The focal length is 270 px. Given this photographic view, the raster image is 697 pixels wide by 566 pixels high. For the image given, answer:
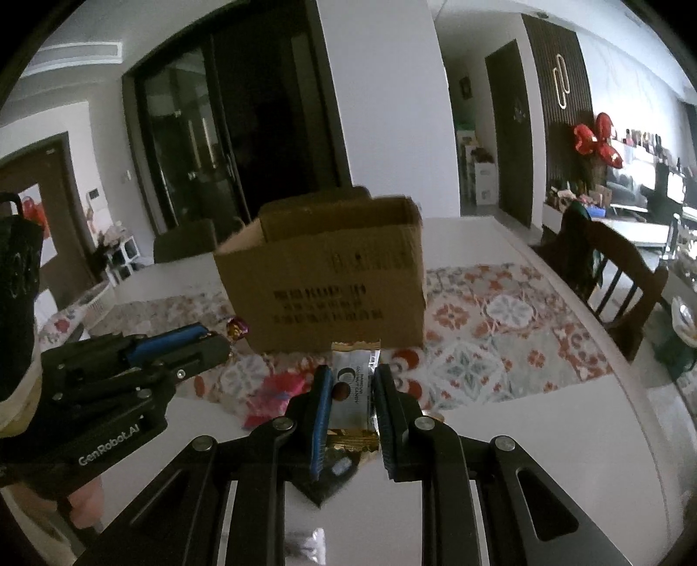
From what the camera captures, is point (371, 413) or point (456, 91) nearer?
point (371, 413)

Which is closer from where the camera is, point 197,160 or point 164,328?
point 164,328

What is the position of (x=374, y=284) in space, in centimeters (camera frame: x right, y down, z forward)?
(2.2, -1.5, 27.1)

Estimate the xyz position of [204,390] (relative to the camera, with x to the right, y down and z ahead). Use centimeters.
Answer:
(-19.8, 12.1, 30.5)

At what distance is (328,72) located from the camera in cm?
102.5

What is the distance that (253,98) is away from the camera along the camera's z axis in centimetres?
124.1

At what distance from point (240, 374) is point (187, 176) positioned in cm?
185.0

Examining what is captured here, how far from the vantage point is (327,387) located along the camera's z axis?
0.322 ft

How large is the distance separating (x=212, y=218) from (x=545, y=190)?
9.288ft

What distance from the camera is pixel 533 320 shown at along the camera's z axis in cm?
31.1

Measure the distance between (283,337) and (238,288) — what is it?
84mm

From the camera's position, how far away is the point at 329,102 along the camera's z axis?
3.698 ft

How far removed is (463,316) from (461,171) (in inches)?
138.06

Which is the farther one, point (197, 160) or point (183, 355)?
point (197, 160)

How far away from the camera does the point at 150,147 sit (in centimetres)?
133.8

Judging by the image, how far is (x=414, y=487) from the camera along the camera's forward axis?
0.586 ft

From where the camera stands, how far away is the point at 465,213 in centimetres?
294.5
